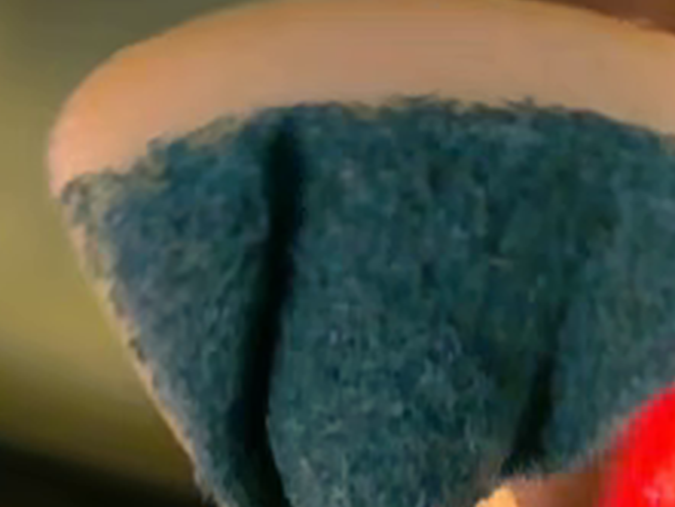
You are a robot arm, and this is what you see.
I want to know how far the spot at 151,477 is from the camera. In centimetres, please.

26.0 cm.

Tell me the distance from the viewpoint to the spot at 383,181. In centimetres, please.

7.3 cm.

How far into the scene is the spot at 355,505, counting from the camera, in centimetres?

7.7 cm.

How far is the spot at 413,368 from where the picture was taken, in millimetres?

75 mm.

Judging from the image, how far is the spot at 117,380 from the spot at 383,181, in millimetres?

200 mm.

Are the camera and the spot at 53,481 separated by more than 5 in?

Yes.

